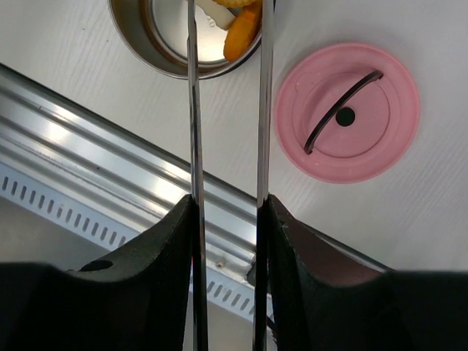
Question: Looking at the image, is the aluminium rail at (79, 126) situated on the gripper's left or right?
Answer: Easy: left.

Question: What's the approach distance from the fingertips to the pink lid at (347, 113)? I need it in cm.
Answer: 12.6 cm ahead.

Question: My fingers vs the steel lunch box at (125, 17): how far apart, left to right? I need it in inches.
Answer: It's 3.2 in left.

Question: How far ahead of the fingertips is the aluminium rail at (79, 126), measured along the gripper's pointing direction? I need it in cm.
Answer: Looks like 15.3 cm.

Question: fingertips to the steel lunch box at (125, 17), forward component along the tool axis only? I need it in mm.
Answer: 160 mm from the fingertips.

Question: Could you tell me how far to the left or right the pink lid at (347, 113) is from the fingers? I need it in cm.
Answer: 9.8 cm right, more or less.

